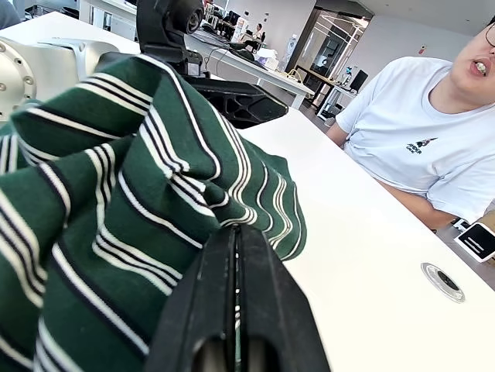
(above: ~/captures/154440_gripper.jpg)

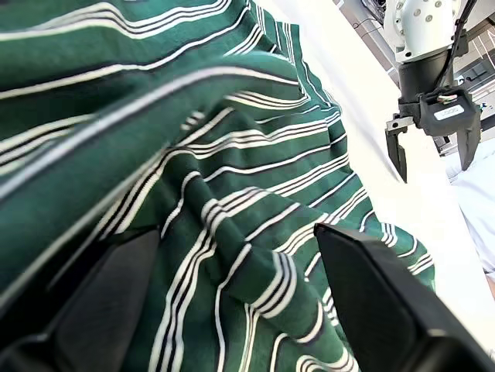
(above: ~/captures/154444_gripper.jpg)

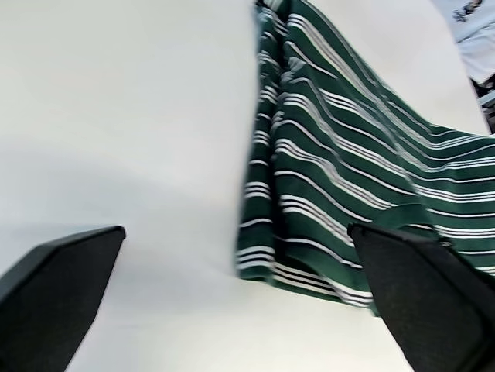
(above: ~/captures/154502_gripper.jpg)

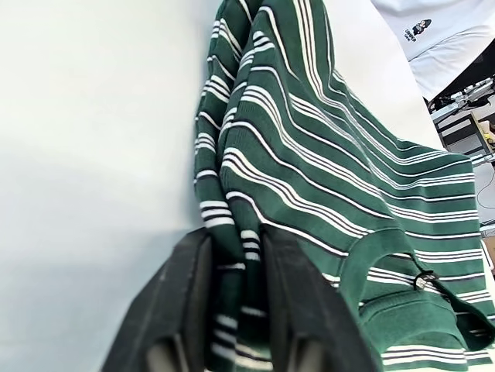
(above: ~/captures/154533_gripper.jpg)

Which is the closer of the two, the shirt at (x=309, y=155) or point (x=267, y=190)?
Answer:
point (x=267, y=190)
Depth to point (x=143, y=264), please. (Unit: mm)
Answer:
83
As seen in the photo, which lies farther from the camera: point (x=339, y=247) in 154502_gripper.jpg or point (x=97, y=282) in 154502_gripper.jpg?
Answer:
point (x=339, y=247) in 154502_gripper.jpg
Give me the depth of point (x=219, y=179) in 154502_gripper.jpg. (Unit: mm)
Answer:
130
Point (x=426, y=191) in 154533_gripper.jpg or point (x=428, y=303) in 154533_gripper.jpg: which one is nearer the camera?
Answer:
point (x=428, y=303) in 154533_gripper.jpg
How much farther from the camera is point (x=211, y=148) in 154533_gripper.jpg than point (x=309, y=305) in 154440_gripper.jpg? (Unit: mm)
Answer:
39
